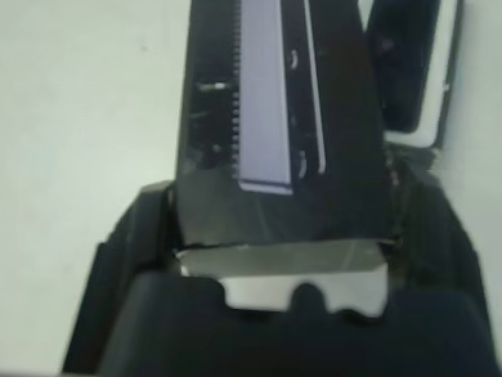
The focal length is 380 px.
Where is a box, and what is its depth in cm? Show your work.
Pixel: (281, 156)
Edge pixels: (183, 99), (374, 92)
Size in the image = sqrt((374 - 183)^2 + (99 - 92)^2) = 191 px
True size ≈ 5.1 cm
Depth = focal length * true size / size in the image = 380 * 5.1 / 191 = 10.1 cm
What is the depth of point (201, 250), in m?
0.086
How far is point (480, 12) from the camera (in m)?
0.189
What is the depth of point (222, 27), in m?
0.111
